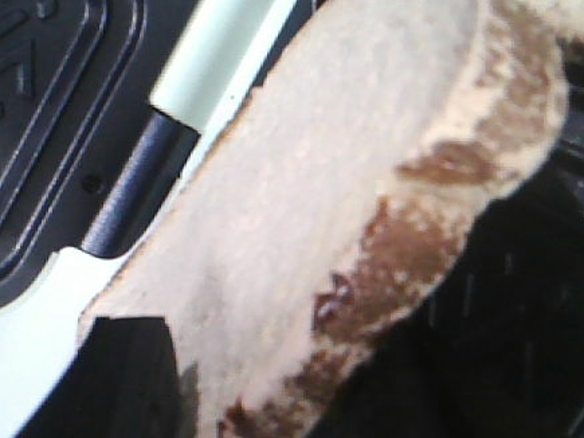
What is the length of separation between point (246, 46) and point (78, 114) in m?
0.059

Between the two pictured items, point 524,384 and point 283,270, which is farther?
point 524,384

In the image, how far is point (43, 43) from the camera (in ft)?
0.629

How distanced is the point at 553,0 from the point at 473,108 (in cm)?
6.9

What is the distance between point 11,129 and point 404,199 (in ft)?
0.477

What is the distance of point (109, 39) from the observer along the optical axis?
7.82 inches

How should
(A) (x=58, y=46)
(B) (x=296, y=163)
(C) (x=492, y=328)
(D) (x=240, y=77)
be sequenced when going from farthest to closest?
(D) (x=240, y=77) > (A) (x=58, y=46) > (C) (x=492, y=328) > (B) (x=296, y=163)

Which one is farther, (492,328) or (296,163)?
(492,328)

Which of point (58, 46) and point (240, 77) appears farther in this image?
point (240, 77)

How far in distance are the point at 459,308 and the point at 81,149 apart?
125mm

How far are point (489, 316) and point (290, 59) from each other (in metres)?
0.072

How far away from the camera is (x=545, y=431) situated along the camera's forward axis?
3.48 inches

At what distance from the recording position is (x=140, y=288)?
16.3 cm

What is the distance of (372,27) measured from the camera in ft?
0.407

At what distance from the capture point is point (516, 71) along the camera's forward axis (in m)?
0.099

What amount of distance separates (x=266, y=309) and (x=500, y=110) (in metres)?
0.047

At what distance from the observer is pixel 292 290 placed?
106mm

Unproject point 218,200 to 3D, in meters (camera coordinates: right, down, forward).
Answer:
(-0.017, -0.004, 0.149)

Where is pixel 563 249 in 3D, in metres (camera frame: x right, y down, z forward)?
(0.055, 0.006, 0.142)

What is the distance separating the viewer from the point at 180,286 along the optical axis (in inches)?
5.69

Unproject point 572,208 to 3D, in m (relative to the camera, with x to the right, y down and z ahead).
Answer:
(0.058, -0.002, 0.142)

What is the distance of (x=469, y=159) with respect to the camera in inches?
3.77

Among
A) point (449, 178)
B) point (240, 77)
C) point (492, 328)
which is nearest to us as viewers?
point (449, 178)
